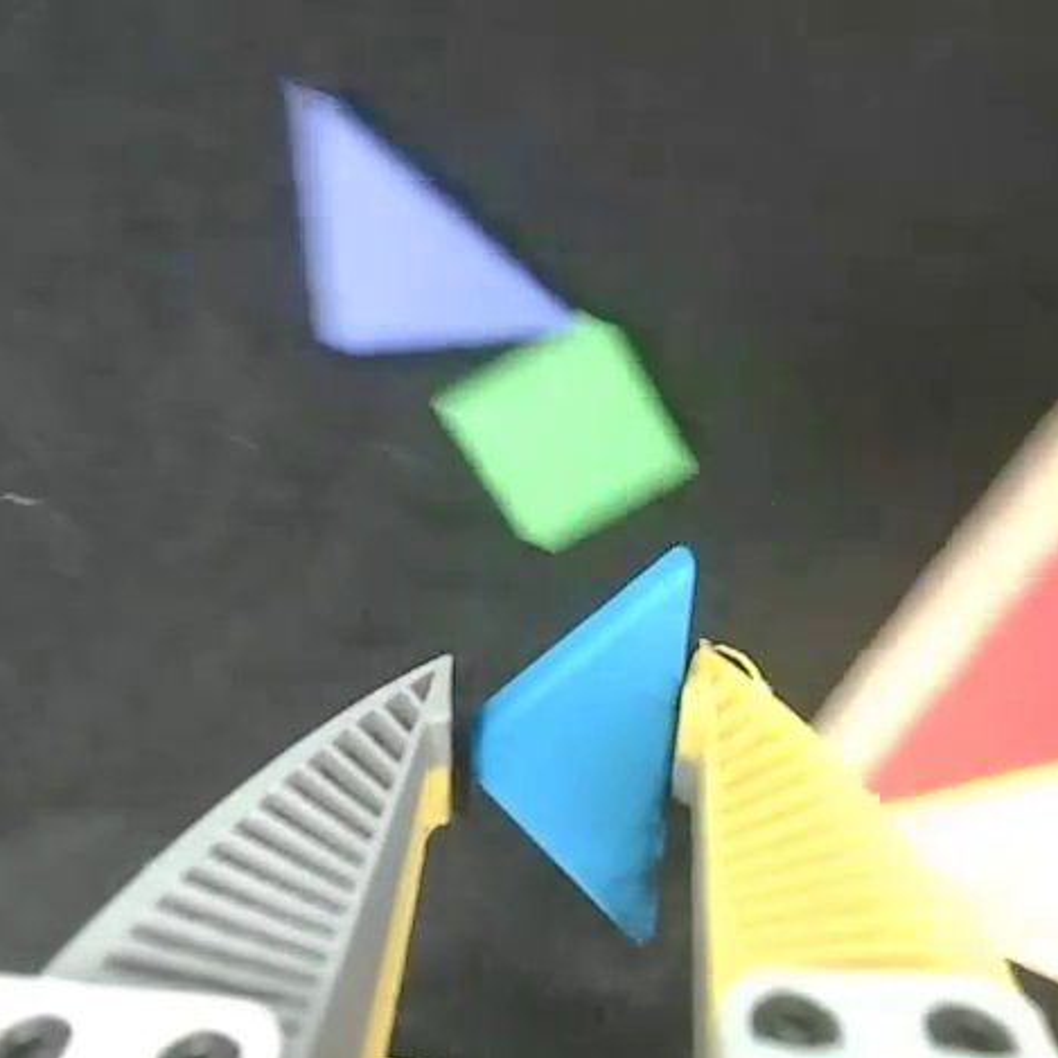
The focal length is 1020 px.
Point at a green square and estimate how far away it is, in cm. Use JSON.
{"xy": [562, 429], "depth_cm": 20.8}
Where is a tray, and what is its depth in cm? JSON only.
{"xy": [1004, 517], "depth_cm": 21.7}
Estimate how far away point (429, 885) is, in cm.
25.3
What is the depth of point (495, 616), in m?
0.224
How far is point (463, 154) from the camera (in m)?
0.190
